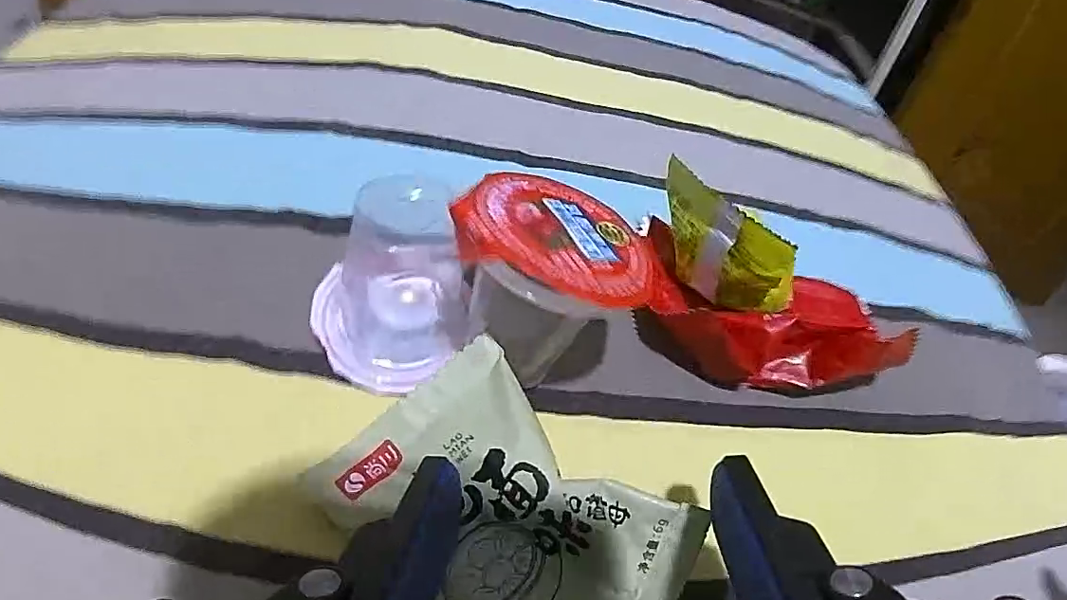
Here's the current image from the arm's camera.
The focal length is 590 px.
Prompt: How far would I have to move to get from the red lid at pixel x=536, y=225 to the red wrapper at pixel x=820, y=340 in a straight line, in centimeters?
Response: 9.3 centimeters

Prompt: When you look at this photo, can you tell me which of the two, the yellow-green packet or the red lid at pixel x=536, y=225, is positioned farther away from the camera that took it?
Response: the yellow-green packet

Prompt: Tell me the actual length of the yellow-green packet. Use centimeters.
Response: 4.6 centimeters

